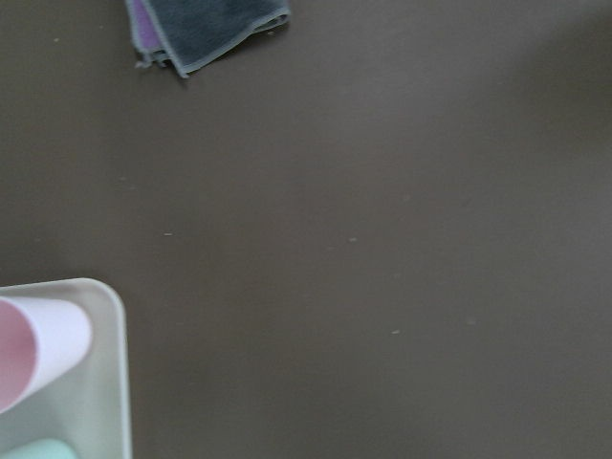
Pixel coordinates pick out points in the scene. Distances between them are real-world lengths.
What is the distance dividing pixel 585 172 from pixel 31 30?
48.0cm

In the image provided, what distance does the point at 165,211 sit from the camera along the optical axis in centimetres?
36.4

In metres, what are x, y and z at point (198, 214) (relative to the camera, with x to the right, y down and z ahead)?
(-0.089, -0.011, 0.363)

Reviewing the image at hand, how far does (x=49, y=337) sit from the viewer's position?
0.942ft

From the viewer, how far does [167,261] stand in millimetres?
361

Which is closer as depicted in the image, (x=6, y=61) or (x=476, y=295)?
(x=476, y=295)

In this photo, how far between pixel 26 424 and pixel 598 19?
57.1 cm

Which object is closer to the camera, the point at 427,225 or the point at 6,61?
the point at 427,225

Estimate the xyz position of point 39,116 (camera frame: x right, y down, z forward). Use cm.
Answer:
(-22.8, -9.5, 37.5)

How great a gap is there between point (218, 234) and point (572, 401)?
306mm

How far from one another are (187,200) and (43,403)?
20.1cm

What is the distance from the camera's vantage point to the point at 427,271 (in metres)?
0.35

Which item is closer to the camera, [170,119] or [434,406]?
[434,406]

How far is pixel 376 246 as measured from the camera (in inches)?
13.97

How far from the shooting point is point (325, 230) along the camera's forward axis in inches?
14.08

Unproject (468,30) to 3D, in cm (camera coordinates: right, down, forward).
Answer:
(13.3, -16.3, 36.4)

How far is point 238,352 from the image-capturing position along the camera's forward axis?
13.92 inches

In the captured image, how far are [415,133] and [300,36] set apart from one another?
126 millimetres

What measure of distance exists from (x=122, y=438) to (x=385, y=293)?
0.24 meters

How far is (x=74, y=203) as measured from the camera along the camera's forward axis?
14.51 inches

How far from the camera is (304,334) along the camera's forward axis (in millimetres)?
352
